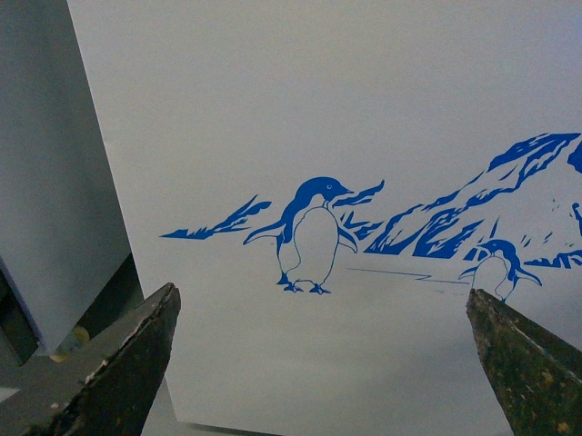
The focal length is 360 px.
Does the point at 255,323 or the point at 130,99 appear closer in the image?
the point at 130,99

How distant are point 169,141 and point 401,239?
0.703 feet

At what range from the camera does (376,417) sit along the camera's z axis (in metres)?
0.46

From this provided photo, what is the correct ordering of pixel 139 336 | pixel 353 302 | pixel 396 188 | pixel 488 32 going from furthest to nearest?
1. pixel 353 302
2. pixel 396 188
3. pixel 488 32
4. pixel 139 336

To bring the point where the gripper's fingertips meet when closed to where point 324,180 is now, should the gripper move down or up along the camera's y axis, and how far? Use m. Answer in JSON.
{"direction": "up", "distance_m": 0.057}

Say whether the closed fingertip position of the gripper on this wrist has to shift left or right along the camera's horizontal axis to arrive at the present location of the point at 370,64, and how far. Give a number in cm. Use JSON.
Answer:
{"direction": "right", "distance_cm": 4.7}

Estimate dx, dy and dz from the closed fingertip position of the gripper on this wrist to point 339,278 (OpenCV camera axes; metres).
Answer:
(0.038, 0.032, 0.250)

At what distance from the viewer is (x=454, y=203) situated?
0.30 m

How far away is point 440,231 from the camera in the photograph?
0.31 m

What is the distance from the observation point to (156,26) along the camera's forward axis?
255 millimetres

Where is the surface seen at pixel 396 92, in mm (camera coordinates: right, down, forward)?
(76, -94, 261)

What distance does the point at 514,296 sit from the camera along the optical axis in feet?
1.10

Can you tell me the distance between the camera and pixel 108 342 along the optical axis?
0.238 ft

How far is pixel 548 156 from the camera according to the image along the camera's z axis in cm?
26.9

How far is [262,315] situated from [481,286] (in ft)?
0.72

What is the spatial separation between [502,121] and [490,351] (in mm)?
231

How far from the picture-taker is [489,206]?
300 millimetres

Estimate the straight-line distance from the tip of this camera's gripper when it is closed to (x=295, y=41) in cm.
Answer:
20.9

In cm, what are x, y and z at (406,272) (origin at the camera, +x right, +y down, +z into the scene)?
(10.9, 4.7, 34.1)

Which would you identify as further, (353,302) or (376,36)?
(353,302)

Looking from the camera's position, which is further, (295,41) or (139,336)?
(295,41)

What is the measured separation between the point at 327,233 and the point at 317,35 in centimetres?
16.1

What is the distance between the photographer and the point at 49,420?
0.183 feet

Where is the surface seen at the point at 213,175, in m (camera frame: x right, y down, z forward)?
(-0.066, -0.040, 0.310)

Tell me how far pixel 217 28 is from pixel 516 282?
33.4 cm

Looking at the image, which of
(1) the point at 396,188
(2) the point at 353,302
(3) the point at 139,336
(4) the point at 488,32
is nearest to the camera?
(3) the point at 139,336

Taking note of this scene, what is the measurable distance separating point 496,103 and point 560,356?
23.7 centimetres
